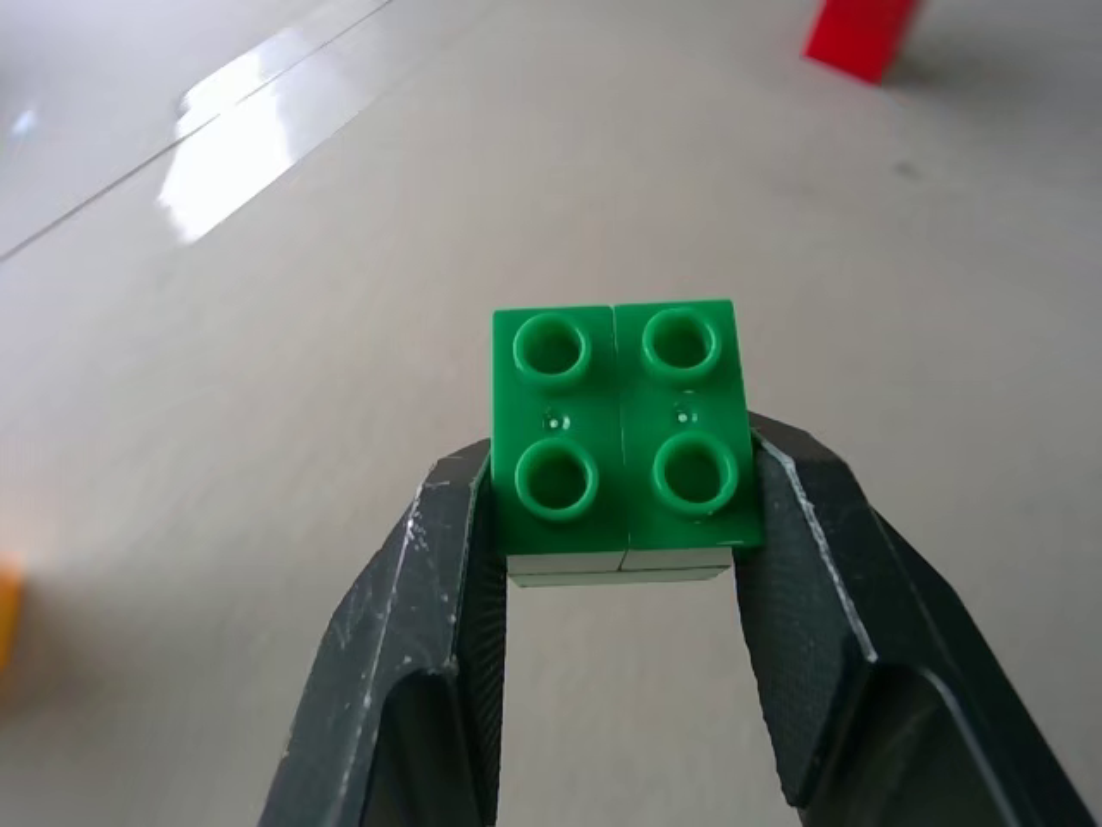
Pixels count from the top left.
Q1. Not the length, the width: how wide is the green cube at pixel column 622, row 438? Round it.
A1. Somewhere near 0.03 m.

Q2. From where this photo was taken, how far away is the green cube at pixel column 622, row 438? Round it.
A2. 0.09 m or so.

